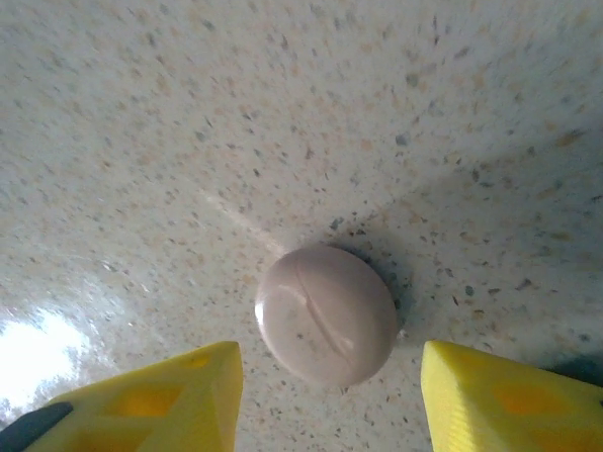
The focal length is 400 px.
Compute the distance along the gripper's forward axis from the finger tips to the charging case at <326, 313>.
About 2.8 centimeters.
